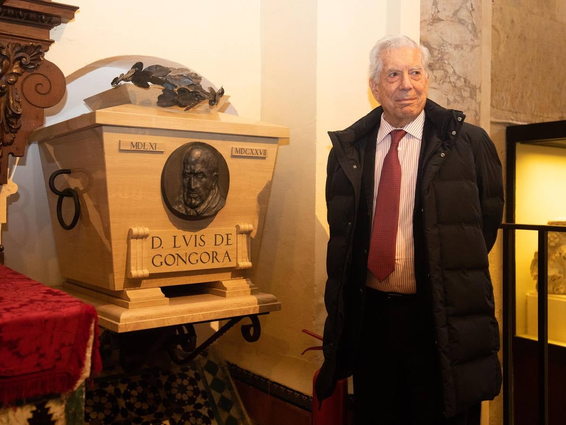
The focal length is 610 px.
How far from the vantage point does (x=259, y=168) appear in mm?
2399

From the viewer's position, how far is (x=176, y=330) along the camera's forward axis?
103 inches

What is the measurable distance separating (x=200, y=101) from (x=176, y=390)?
4.27ft

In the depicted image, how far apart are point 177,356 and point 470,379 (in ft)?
4.79

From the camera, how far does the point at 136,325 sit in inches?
81.0

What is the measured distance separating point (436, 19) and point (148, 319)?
2.10 meters

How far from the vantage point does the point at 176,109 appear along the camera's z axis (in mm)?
2292

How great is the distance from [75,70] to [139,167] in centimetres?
81

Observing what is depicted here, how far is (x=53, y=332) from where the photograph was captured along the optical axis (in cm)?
118

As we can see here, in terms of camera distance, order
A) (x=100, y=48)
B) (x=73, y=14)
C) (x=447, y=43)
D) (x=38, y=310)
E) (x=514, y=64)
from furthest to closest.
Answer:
(x=514, y=64) > (x=447, y=43) > (x=100, y=48) > (x=73, y=14) > (x=38, y=310)

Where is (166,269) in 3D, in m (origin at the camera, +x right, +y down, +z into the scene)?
(-0.42, 0.20, 2.19)

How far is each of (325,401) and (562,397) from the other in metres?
1.87

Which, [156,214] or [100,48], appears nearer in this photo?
[156,214]

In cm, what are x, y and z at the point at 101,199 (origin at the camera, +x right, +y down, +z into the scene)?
(-62, -4, 210)

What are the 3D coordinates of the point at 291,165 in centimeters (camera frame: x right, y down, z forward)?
(4, -22, 284)

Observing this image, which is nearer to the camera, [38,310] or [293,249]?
[38,310]

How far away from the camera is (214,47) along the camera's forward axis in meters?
3.01

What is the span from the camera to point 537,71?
4.36 meters

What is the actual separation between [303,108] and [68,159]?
1.05m

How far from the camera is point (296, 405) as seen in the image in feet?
8.90

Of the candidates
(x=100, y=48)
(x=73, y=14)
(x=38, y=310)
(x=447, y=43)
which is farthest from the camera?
(x=447, y=43)

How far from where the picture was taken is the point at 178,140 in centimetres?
218
